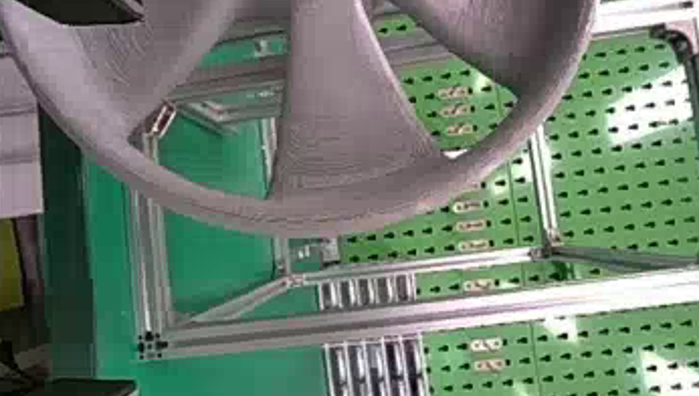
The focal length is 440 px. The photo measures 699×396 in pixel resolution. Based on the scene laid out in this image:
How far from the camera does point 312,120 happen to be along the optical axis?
21.6 centimetres

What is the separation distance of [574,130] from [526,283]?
16.24 inches

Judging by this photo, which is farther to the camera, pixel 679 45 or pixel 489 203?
pixel 489 203

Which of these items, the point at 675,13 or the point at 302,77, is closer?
the point at 302,77

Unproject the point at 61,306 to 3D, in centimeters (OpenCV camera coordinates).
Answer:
(-18.5, 7.0, 28.2)

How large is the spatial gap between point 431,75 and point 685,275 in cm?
94.7

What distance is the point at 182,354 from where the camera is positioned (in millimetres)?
315

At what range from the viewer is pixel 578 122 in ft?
3.61

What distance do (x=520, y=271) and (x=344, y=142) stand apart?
1.00 meters

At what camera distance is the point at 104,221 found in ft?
0.99

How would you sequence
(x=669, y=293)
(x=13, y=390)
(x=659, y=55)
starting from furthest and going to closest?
(x=659, y=55), (x=13, y=390), (x=669, y=293)

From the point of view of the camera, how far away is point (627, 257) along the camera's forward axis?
42.1 centimetres

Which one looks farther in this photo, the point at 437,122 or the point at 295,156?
the point at 437,122

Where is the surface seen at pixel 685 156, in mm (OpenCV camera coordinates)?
(846, -104, 1062)

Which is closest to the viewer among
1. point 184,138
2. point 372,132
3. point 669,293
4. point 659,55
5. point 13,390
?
point 372,132

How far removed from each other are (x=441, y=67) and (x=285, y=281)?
752 mm

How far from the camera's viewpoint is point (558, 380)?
1.06 metres

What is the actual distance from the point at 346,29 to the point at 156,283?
231 millimetres

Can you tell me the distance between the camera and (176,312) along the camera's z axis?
0.34 metres

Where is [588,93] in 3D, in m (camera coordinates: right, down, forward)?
(0.617, -0.269, 1.102)

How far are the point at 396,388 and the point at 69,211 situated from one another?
0.83 metres

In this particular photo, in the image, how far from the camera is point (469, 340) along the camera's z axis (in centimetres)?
109.0

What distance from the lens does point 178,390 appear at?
36.7 centimetres
